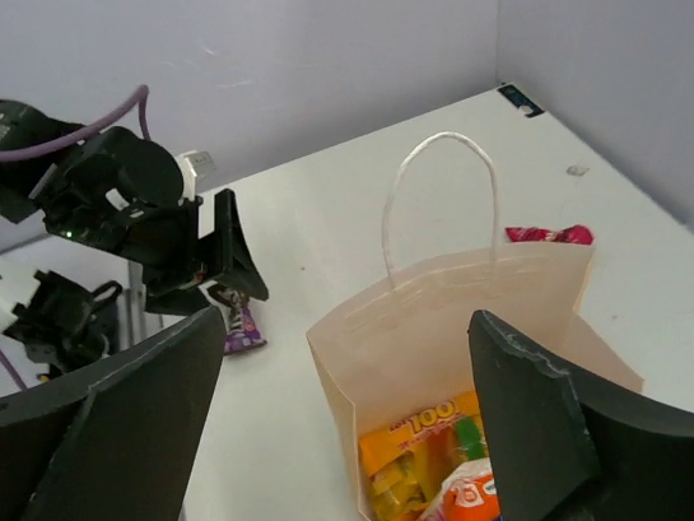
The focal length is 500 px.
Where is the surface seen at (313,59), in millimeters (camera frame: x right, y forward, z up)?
(-54, 828, 332)

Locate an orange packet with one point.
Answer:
(424,443)

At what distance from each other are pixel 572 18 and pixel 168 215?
2.092 ft

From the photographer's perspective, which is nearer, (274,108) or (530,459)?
(530,459)

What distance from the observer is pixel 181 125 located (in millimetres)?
834

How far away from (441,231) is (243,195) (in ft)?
1.139

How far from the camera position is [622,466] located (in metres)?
0.061

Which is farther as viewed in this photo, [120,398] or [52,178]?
[52,178]

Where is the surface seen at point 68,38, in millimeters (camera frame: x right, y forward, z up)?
(-381, 695, 303)

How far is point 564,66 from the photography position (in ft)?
2.523

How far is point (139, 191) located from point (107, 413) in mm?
330

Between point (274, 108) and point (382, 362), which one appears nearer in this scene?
point (382, 362)

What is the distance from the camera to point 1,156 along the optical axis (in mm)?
359

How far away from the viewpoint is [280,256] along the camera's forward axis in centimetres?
74.6

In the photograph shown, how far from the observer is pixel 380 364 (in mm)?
370

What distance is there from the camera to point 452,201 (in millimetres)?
755

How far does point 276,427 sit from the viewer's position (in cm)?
57.0

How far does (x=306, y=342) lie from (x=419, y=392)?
24.5 cm
